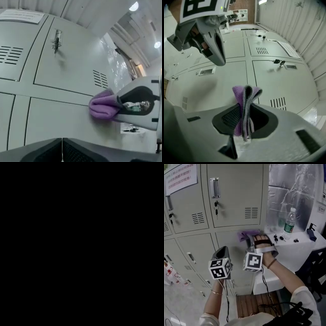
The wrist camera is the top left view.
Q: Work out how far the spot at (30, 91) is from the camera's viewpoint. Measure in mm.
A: About 131 mm.
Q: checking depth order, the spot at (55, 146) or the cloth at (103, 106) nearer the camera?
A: The spot at (55, 146).
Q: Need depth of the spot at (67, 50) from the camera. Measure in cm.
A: About 25.9 cm.
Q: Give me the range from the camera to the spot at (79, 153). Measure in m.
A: About 0.057 m.
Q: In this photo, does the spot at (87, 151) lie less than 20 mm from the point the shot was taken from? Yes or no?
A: No.
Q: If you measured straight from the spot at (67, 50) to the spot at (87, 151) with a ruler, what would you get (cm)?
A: About 27.0 cm.
